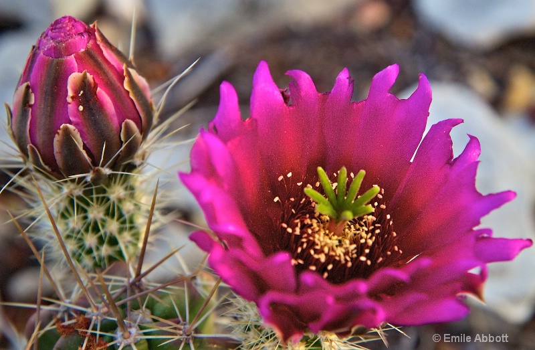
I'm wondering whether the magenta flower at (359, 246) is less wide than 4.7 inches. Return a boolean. True
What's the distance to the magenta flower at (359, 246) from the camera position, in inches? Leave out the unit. 7
